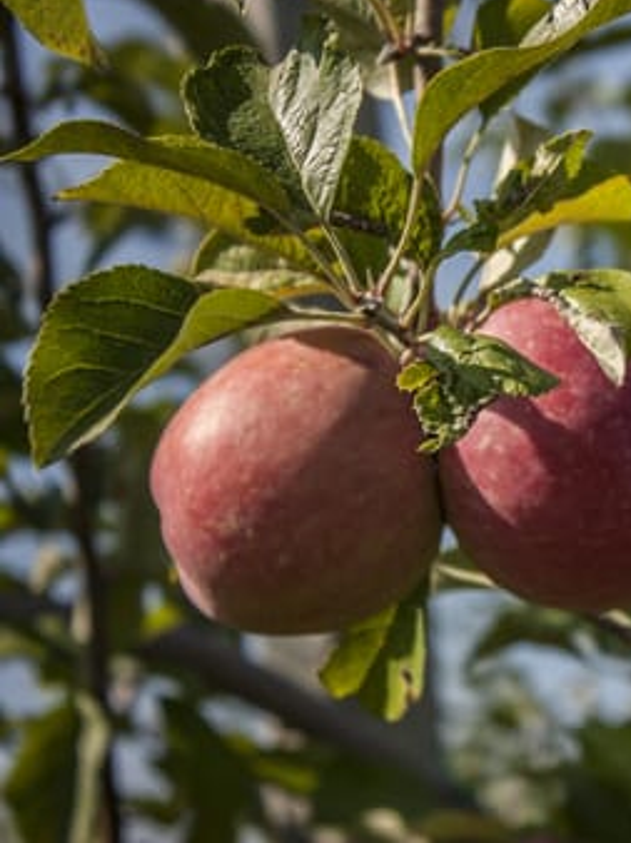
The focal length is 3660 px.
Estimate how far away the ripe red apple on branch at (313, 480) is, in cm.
84.2
